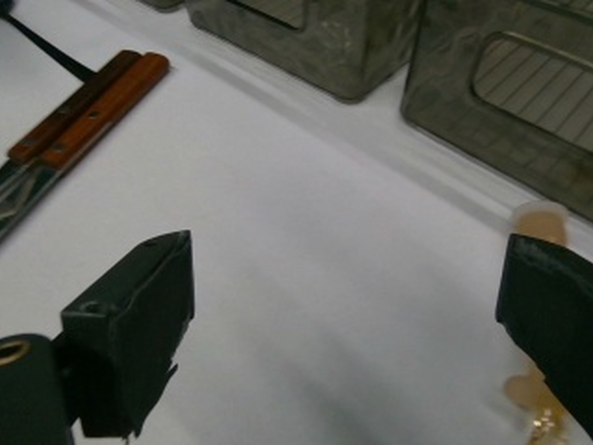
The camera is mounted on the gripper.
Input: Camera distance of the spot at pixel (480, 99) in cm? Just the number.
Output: 17.2
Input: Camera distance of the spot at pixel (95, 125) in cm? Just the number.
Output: 21.2
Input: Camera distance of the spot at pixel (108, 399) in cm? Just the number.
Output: 6.4
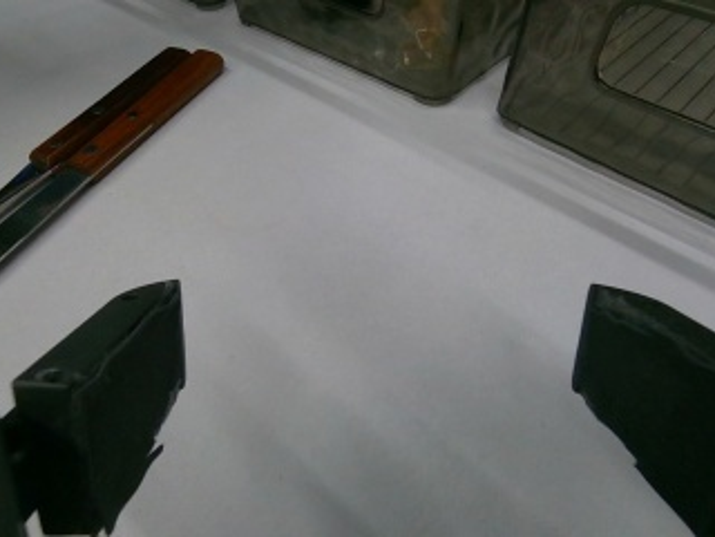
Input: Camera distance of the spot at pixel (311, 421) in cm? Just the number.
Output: 13.4
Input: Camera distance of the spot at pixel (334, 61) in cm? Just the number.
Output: 25.4
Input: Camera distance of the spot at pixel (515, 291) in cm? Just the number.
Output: 16.2
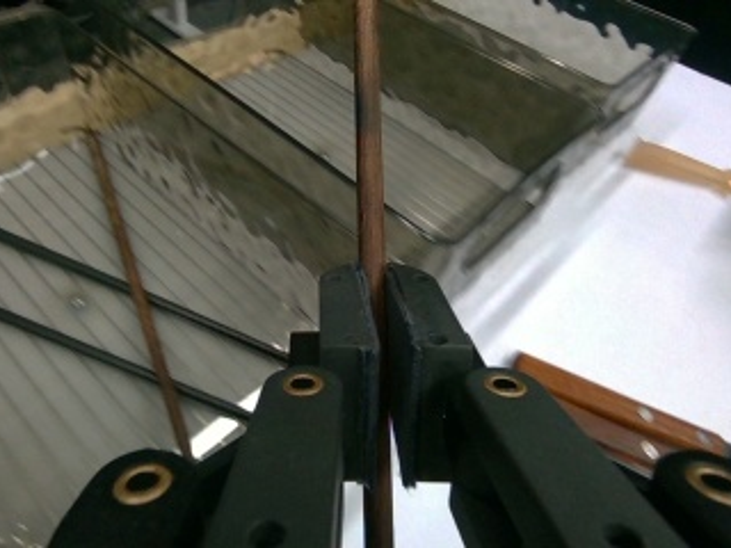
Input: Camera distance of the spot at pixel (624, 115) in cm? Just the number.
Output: 37.5
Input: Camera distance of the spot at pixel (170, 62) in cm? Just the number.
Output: 24.1
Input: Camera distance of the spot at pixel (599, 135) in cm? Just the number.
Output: 34.8
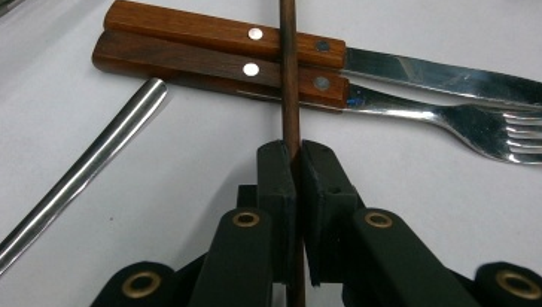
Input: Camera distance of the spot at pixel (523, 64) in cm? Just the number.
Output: 14.1
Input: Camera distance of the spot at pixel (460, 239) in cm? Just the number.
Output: 10.8
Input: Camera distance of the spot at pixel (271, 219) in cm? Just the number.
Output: 6.6
